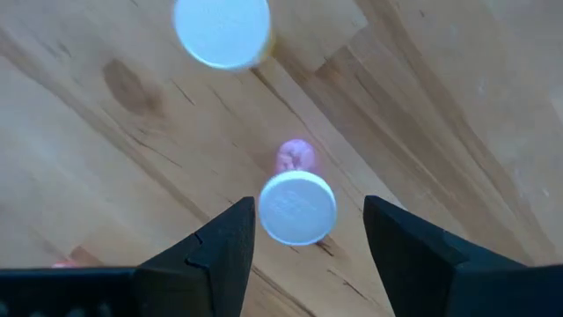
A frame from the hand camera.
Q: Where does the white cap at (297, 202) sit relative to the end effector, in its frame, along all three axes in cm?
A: left by 0.7 cm; up by 0.8 cm; back by 1.1 cm
